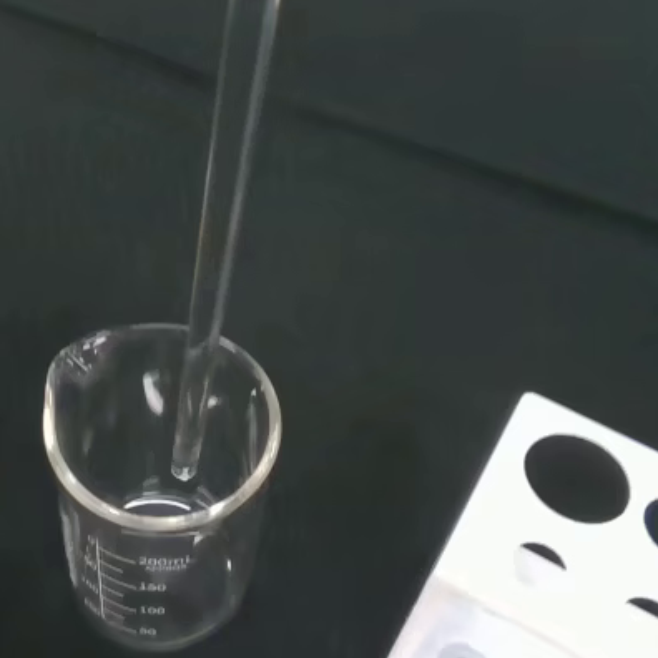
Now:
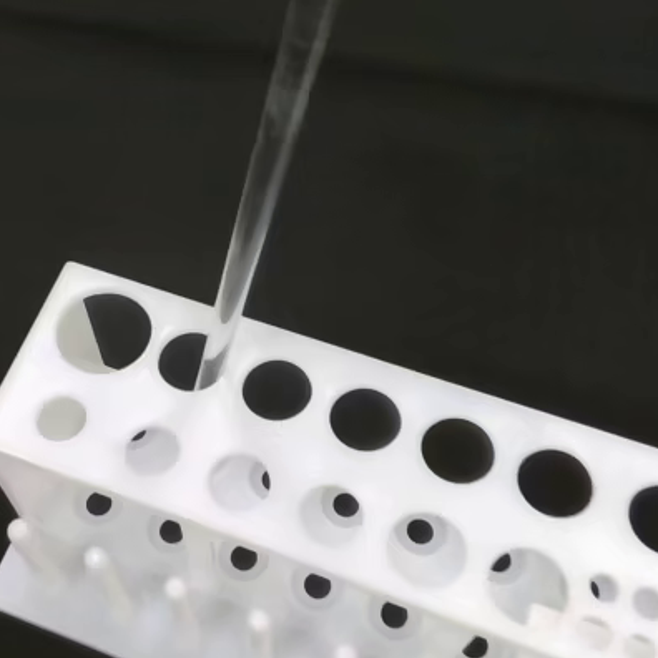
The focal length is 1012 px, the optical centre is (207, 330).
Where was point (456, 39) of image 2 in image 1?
out of view
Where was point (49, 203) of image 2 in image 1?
[411, 340]
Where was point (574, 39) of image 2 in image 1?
out of view
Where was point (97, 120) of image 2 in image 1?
[463, 271]
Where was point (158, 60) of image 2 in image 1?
[528, 228]
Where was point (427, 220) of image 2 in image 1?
out of view
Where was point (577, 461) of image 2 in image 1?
out of view
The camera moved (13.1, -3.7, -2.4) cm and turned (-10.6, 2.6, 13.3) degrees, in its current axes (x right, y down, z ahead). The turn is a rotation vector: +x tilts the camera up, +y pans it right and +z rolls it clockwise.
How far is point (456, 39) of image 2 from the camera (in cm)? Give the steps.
Match in image 1: out of view, so can't triangulate
Estimated depth ≈ 50.0 cm
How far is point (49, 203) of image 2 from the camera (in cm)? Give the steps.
Match in image 1: (411, 340)
Lens distortion: small
With the camera's turn undone = (411, 340) rotated by (10.6, -2.6, -13.3) degrees = (342, 110)
Parallax in x = 342 - 49 = 293 px
Pixels from centre = 342 - 207 = 135 px
Depth = (focal length * move right - pixels from centre * move ahead) / parallax = (1012 * 13.1 - 135 * (-2.4)) / 293 = (13257.2 - (-324)) / 293 = 13581.2 / 293 = 46.4 cm
